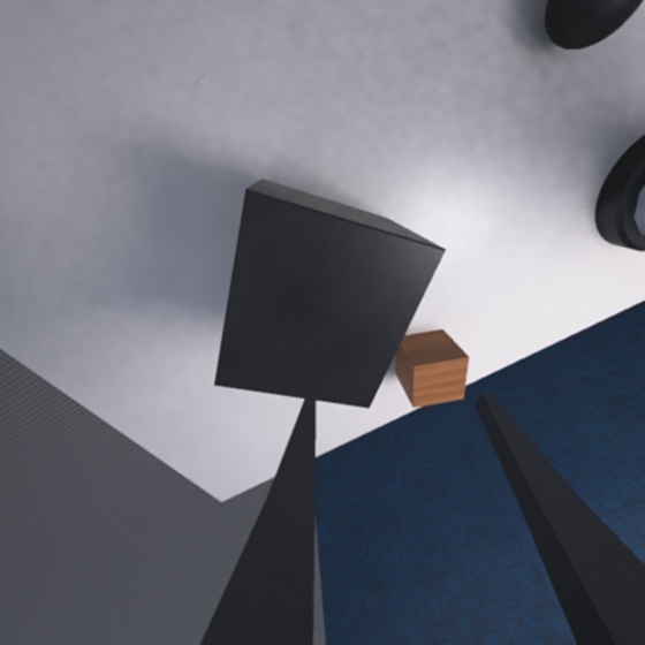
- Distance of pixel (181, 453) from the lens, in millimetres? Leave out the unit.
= 308
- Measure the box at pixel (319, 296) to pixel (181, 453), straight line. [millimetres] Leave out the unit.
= 270
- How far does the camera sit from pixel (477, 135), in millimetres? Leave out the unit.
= 196
